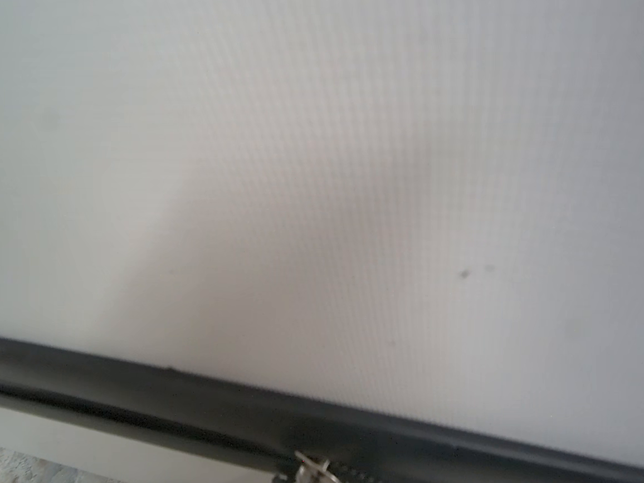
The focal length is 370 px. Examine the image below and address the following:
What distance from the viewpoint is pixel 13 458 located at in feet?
0.609

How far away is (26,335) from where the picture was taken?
75mm

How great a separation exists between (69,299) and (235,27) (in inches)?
2.11

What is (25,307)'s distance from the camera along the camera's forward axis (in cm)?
6.8

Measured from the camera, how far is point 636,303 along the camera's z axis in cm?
4.5

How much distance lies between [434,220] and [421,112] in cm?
1.2

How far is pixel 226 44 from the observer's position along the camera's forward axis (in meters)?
0.040

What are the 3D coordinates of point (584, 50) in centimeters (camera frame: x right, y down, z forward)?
(2.3, -1.5, 3.6)

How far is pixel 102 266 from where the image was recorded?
2.28 inches

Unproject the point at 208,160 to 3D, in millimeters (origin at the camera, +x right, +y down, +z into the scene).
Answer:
(-14, -9, 46)

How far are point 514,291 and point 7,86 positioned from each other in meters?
0.066

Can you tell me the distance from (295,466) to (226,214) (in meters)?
0.060

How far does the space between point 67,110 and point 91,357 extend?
50 millimetres

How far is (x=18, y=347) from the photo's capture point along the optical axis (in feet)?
0.249

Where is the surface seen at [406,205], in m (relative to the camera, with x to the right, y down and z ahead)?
(0.010, -0.004, 0.045)

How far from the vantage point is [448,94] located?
0.039 metres

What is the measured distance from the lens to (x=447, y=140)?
0.136ft
